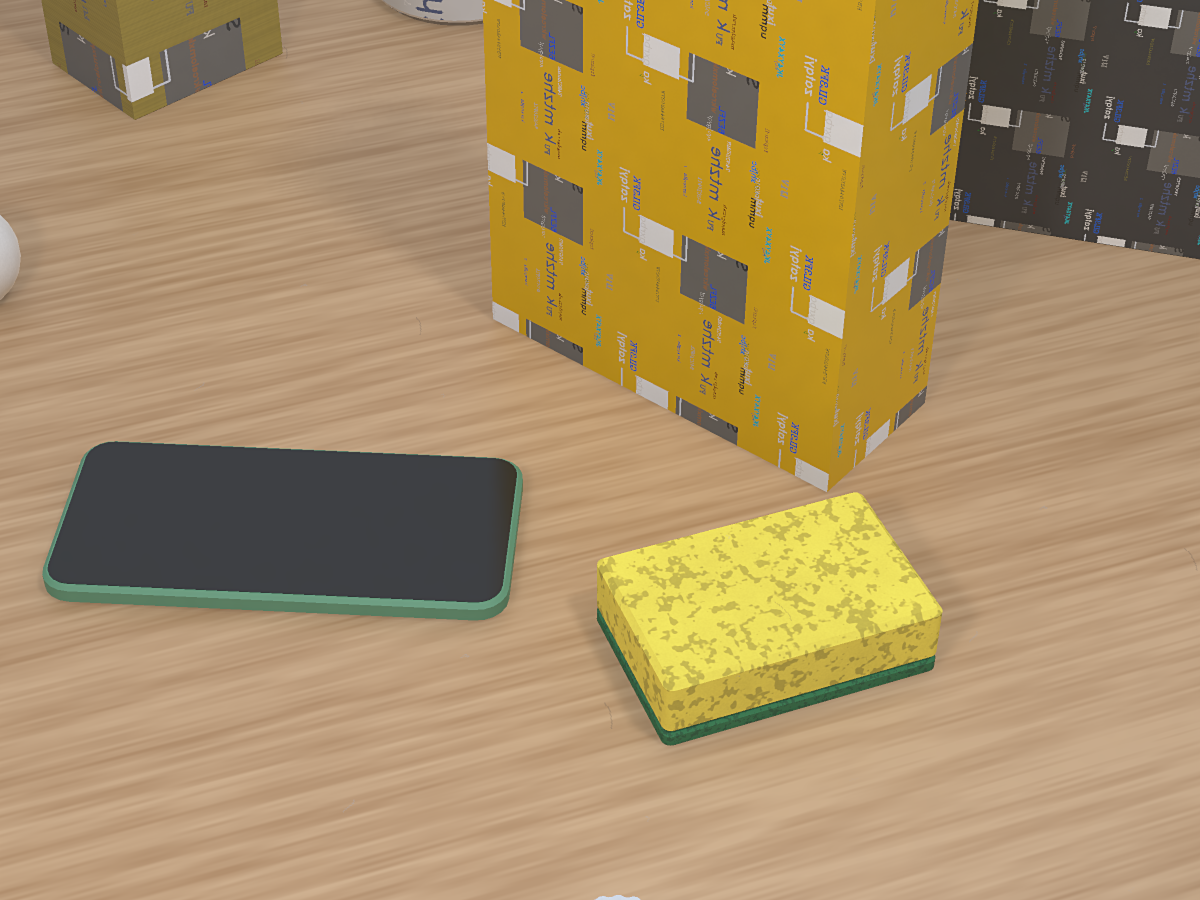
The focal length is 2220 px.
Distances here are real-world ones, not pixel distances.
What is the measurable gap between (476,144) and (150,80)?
0.477 feet

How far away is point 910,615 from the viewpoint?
70.9cm

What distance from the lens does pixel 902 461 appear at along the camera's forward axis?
2.649 ft

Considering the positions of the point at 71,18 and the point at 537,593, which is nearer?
the point at 537,593

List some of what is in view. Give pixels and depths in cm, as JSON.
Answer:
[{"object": "phone", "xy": [288, 531], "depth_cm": 76.6}]

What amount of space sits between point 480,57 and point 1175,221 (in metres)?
0.323

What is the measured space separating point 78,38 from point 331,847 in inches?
17.82

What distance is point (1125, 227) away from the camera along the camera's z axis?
90.0 centimetres

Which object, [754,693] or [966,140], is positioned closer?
[754,693]

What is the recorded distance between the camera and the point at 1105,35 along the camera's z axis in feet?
2.781

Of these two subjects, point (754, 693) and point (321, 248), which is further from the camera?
point (321, 248)

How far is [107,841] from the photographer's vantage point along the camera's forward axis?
0.674 meters

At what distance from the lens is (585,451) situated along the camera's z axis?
31.91 inches

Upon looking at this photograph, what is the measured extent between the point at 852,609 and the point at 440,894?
0.160m

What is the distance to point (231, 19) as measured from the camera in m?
0.984

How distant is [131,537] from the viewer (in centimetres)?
76.3

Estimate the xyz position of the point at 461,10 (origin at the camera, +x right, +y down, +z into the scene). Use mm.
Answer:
(-64, -203, 1026)

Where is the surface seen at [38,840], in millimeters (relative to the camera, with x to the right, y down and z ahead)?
(-171, 119, 675)
